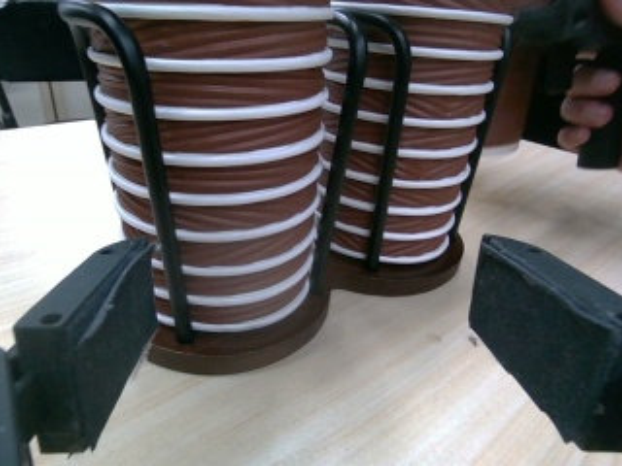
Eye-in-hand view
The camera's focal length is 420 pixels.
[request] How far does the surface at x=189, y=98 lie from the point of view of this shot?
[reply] 124 millimetres
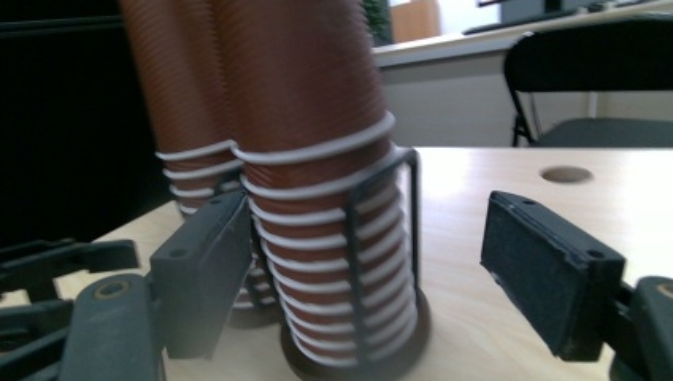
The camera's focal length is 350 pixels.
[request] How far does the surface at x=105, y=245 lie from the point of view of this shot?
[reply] 257 millimetres
